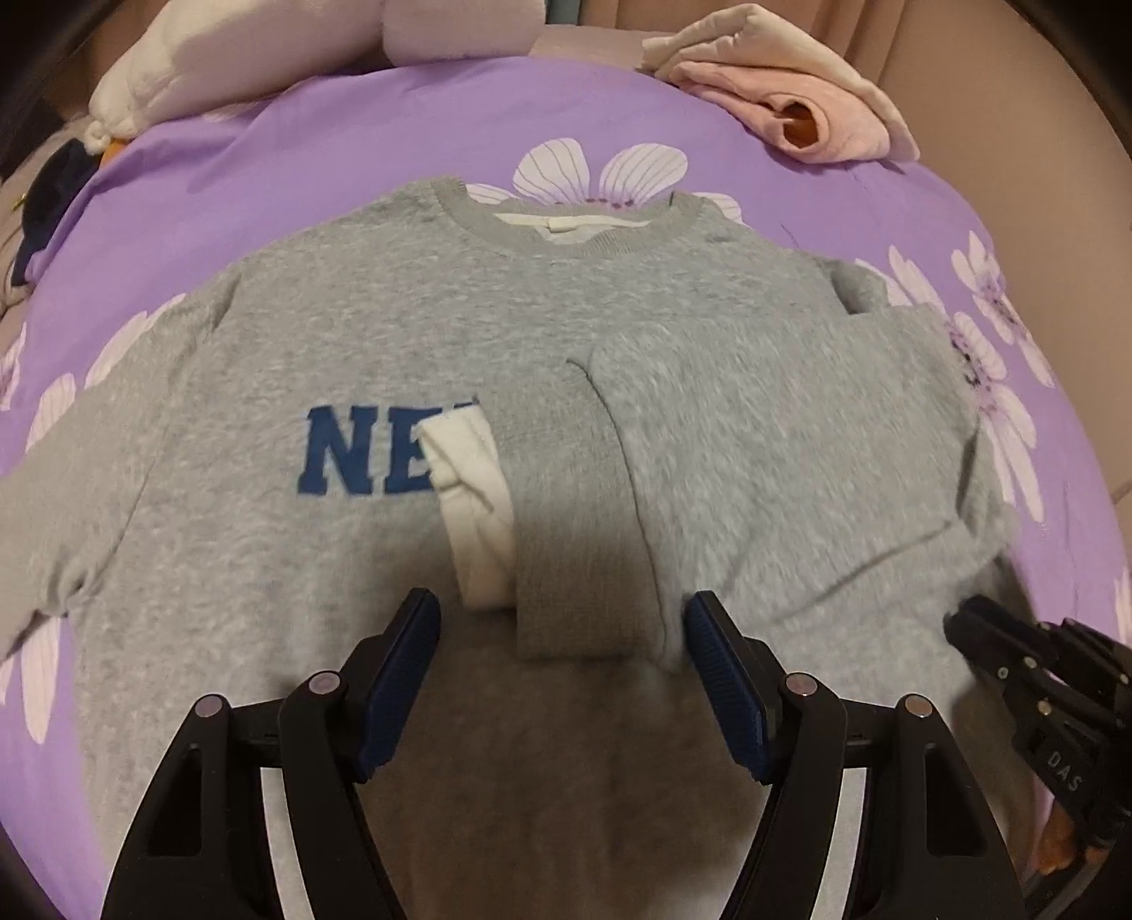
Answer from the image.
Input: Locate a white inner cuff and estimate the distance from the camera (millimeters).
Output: column 475, row 524, 120 millimeters
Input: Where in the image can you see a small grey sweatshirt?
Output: column 354, row 339
